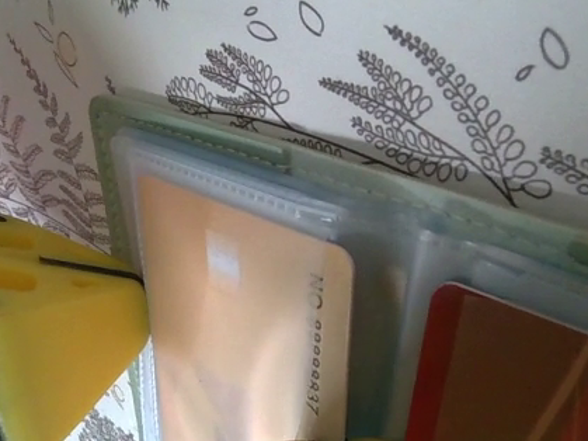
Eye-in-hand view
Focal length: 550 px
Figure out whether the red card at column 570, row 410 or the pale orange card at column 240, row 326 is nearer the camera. The red card.
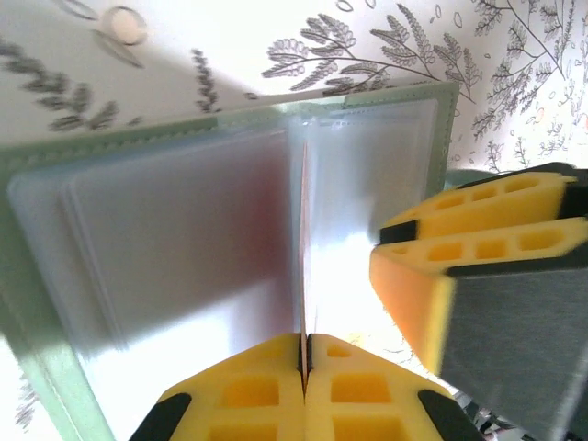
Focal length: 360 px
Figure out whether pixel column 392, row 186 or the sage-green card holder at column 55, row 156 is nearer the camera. The sage-green card holder at column 55, row 156.
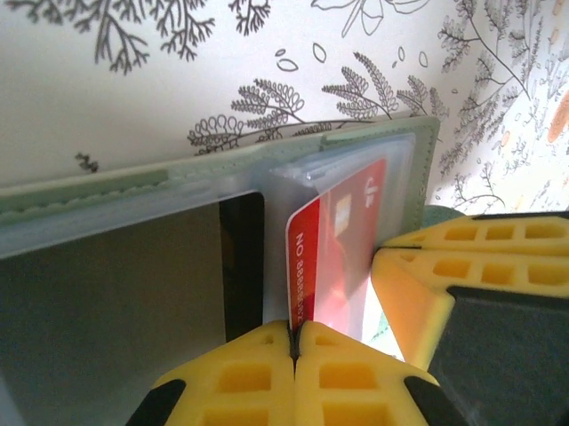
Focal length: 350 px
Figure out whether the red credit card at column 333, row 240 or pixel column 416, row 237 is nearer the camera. The red credit card at column 333, row 240.
